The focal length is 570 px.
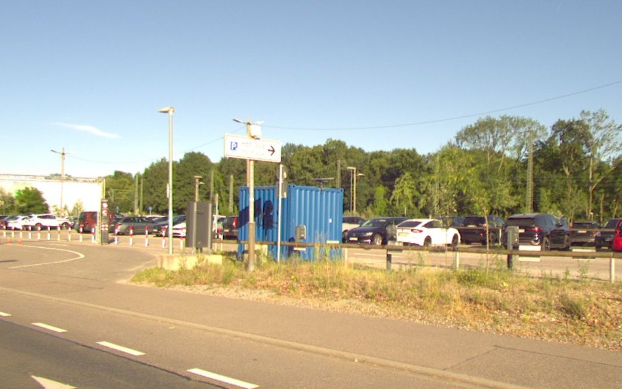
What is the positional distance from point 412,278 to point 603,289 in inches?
131

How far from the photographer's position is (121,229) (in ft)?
146

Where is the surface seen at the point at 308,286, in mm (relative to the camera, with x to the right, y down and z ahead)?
(-30, 1779, 11402)

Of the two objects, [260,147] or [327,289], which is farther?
[260,147]

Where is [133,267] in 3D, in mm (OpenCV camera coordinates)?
(-5587, 2253, 18364)

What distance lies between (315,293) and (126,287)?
4.85 m

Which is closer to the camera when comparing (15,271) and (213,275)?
(213,275)

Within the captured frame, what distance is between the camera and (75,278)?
1532 centimetres

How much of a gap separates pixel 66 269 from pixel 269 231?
6.30 meters

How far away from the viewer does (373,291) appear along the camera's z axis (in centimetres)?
1017

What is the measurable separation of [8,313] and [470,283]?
7492 millimetres

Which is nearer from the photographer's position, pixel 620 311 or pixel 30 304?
pixel 620 311

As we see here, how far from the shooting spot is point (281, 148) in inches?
552

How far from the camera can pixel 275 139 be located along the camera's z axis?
14059 millimetres

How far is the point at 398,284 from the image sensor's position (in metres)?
10.3

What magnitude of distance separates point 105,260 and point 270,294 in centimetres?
1152

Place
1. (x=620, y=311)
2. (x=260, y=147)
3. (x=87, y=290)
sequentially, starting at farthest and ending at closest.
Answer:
(x=260, y=147) > (x=87, y=290) > (x=620, y=311)

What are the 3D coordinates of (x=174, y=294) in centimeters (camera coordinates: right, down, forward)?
(-270, 194, 1152)

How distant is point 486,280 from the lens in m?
9.47

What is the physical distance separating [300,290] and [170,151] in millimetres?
7311

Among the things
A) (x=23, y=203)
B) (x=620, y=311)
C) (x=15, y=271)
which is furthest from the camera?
(x=23, y=203)

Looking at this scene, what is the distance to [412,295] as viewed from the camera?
9.73 m

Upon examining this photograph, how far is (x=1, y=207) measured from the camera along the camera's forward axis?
3108 inches
